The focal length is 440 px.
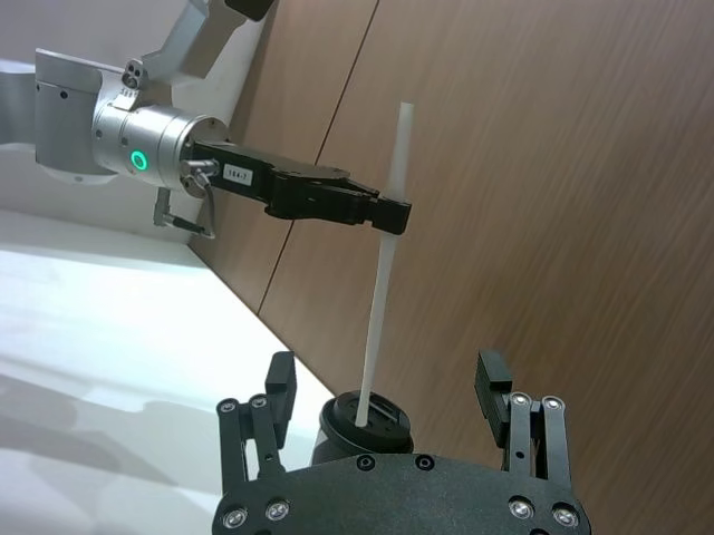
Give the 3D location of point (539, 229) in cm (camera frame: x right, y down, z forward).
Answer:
(18.8, -4.1, 45.8)

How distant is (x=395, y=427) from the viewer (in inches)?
15.20

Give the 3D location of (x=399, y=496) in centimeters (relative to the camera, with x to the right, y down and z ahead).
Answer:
(1.0, 5.6, 10.6)

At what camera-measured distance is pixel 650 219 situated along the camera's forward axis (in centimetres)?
38.7

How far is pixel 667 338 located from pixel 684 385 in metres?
0.04

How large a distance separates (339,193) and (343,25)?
23.91 inches

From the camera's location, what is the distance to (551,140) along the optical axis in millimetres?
459

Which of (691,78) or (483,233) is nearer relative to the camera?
(691,78)

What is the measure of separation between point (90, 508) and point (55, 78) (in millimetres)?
310

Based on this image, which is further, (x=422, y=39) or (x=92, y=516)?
(x=422, y=39)

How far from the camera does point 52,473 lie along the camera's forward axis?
1.114 feet

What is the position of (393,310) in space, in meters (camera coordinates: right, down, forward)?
(0.045, 0.057, 0.584)

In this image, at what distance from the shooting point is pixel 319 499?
0.11 m

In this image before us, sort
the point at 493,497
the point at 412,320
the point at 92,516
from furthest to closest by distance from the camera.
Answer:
the point at 412,320 → the point at 92,516 → the point at 493,497

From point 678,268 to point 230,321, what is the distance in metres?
0.62

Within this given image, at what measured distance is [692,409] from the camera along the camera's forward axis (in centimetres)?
35.0

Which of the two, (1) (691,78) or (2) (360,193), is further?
(1) (691,78)

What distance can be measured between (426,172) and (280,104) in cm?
40.7

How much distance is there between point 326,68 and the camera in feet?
2.46

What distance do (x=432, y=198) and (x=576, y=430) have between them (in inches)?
12.06

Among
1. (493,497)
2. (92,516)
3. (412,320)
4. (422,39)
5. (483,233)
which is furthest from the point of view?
(422,39)

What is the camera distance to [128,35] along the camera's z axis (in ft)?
2.61

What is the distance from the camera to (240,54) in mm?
916
